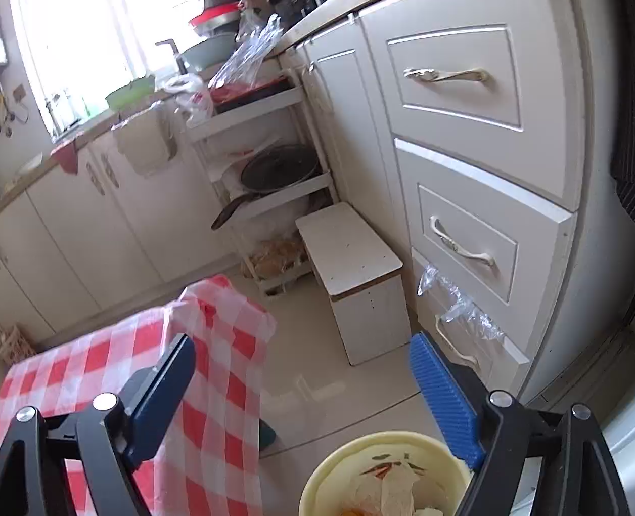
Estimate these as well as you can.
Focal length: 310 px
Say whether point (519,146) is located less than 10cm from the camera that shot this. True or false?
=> False.
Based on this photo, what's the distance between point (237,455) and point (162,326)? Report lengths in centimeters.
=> 22.6cm.
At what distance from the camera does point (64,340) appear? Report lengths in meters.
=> 1.154m.
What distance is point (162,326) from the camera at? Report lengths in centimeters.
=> 39.6cm.
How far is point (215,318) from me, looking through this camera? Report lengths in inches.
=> 20.7in.
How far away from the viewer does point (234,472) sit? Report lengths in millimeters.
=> 361mm.
